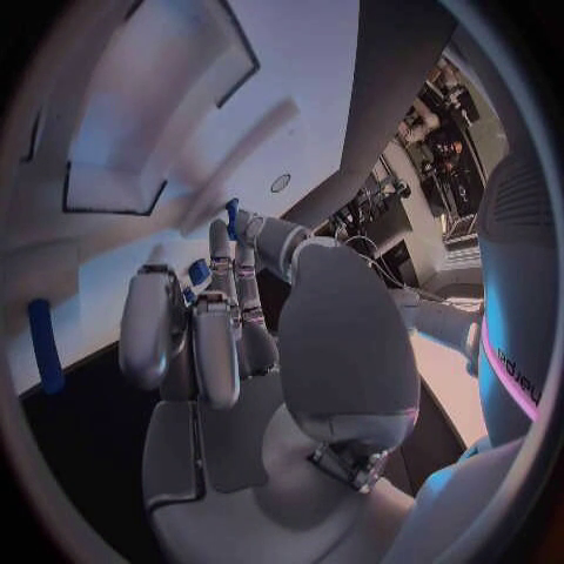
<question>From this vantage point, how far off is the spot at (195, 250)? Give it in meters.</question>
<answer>around 0.153 meters</answer>
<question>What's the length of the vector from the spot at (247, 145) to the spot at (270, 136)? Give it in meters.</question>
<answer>around 0.019 meters</answer>
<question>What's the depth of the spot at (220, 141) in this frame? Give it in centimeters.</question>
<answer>around 6.9 centimeters</answer>
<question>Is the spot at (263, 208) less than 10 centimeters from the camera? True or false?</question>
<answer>false</answer>
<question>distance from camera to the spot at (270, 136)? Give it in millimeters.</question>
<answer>around 90 millimeters</answer>
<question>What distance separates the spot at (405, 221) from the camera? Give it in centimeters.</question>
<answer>around 119.6 centimeters</answer>
